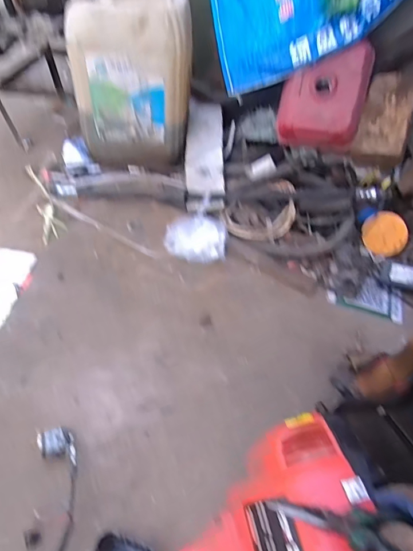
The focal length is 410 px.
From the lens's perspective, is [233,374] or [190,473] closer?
[190,473]

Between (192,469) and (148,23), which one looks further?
(148,23)

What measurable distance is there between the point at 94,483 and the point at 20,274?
588mm

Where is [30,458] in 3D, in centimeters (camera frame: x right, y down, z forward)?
(-29.1, 30.1, 65.5)

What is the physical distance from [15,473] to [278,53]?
102.2 centimetres

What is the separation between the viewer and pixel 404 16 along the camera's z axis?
1.11 meters

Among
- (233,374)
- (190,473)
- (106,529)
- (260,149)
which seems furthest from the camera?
(260,149)

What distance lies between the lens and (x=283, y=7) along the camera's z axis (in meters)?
0.96

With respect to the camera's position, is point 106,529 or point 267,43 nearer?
point 106,529

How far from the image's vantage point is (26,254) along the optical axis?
1083mm

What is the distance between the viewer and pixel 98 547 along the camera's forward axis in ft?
1.89

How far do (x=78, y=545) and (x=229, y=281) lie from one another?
22.92 inches

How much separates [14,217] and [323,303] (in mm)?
884

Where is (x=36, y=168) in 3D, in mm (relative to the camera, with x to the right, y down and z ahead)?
(-552, -346, 1334)

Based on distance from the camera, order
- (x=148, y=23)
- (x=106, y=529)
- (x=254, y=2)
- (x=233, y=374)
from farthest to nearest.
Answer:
(x=254, y=2)
(x=148, y=23)
(x=233, y=374)
(x=106, y=529)

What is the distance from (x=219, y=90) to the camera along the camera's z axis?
1180mm

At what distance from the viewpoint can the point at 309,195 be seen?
106.0 cm

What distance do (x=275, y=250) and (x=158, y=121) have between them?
0.44 metres

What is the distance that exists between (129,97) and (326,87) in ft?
1.55

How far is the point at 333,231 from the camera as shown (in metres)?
1.04

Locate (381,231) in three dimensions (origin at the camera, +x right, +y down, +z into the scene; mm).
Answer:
(430, -107, 1038)

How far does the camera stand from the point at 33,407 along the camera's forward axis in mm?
708

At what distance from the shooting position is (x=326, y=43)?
978mm
